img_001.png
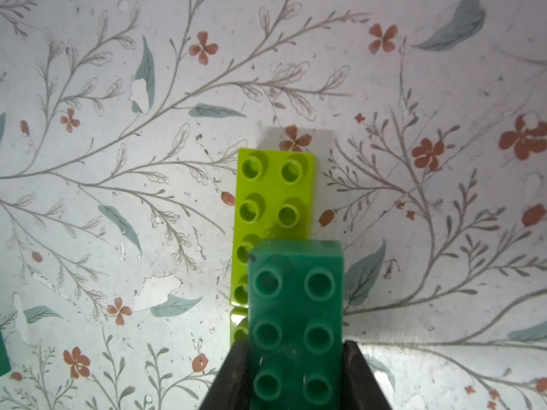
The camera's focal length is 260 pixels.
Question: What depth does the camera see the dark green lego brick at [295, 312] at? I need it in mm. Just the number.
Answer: 88

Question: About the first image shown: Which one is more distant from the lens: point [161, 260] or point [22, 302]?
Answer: point [22, 302]

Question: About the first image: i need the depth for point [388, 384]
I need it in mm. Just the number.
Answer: 119

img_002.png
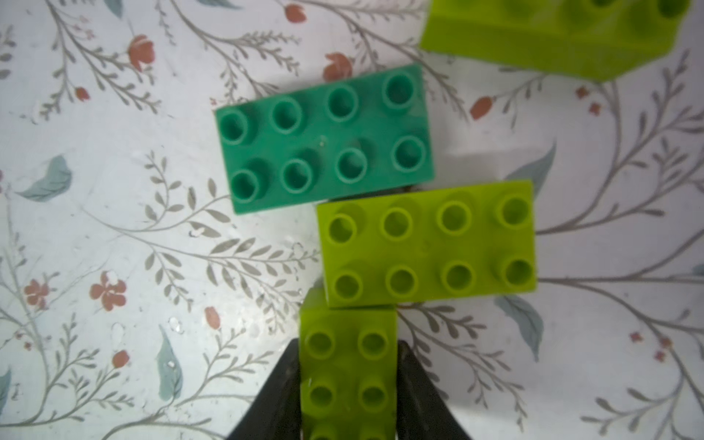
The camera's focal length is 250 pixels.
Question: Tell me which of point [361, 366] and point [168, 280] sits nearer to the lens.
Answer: point [361, 366]

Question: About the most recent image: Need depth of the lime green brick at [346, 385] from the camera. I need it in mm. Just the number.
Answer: 77

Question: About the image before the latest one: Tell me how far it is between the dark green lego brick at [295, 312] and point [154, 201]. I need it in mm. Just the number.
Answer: 99

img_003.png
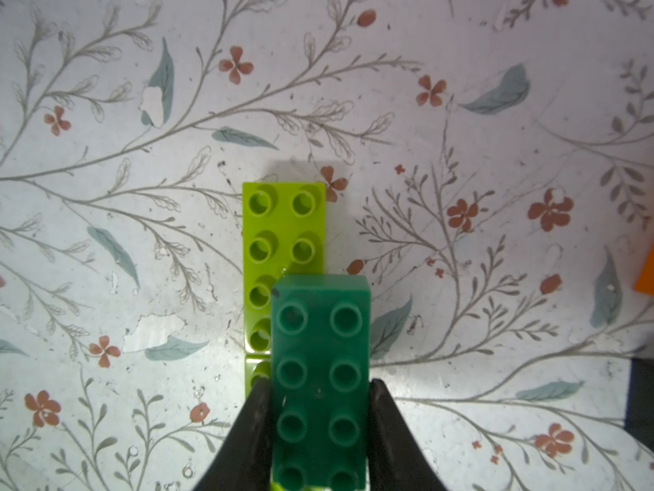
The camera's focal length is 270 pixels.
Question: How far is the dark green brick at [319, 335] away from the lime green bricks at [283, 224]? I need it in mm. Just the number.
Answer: 44

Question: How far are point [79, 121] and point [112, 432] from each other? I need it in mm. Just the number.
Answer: 143

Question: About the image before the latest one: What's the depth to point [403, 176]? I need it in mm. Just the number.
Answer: 73

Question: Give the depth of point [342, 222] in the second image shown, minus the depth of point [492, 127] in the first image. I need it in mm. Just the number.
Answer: -25

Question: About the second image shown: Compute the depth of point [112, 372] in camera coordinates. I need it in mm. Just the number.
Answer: 112

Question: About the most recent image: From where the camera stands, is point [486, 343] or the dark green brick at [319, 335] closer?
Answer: dark green brick at [319, 335]

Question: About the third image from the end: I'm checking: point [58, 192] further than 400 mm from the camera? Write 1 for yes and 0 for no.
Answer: 0

